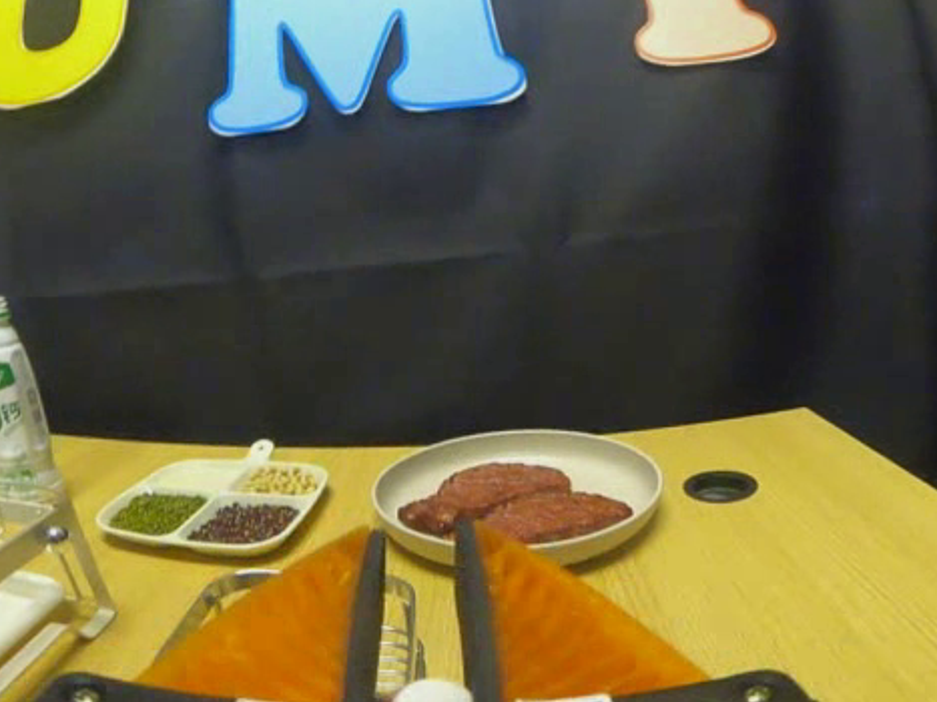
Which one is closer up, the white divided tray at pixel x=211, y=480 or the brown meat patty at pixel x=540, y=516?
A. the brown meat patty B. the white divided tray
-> A
